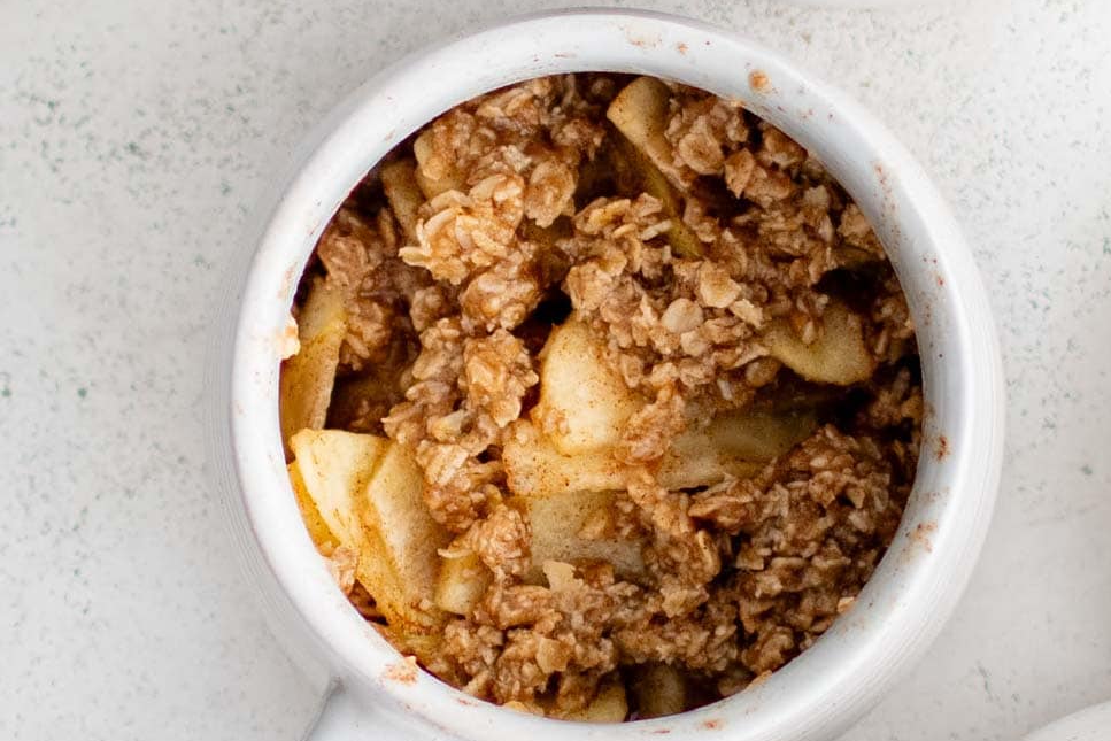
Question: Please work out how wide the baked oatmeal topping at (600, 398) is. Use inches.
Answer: I'd say 3.7 inches.

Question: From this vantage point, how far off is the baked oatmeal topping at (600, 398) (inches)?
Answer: Around 17.6 inches.

